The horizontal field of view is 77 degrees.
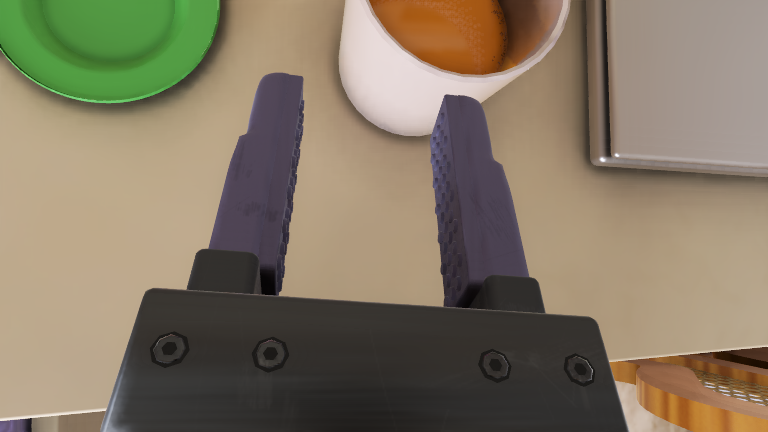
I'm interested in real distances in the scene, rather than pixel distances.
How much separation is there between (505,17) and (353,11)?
0.08m

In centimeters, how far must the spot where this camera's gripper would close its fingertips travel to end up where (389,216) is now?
12.4

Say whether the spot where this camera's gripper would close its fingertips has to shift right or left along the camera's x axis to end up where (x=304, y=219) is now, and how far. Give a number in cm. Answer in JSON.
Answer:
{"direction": "left", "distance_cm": 3.6}

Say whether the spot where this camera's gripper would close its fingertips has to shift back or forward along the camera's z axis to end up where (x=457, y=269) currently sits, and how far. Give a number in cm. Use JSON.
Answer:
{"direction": "back", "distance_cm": 2.9}

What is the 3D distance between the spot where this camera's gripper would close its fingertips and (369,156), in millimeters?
122

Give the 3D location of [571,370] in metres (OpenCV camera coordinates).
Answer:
(0.027, 0.022, 0.071)

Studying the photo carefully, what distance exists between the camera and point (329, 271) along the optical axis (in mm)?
239

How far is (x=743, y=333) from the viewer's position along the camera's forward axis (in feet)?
0.92

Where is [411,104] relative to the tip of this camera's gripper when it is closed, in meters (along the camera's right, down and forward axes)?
(0.015, -0.019, 0.077)

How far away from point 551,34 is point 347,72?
93mm

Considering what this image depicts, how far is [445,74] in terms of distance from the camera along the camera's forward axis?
0.555ft

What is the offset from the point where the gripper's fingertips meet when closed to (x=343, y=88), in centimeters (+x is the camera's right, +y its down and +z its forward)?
(-1.8, -3.8, 12.3)

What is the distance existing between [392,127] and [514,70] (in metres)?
0.08

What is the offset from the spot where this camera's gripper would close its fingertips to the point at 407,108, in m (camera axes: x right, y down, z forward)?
(0.014, -0.019, 0.083)

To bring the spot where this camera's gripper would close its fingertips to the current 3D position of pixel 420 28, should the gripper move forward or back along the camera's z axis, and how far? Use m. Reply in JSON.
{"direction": "forward", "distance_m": 0.091}

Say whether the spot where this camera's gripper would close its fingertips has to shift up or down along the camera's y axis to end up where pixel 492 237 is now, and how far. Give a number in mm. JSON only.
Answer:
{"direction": "down", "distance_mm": 32}

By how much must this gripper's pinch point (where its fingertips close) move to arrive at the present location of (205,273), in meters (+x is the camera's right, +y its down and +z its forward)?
(-0.026, 0.037, -0.048)

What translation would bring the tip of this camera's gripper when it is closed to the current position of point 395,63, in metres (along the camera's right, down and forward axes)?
(0.008, -0.027, 0.048)

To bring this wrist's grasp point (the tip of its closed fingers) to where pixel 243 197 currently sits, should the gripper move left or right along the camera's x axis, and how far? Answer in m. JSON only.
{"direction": "left", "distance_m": 0.023}

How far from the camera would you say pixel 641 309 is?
27.0 centimetres
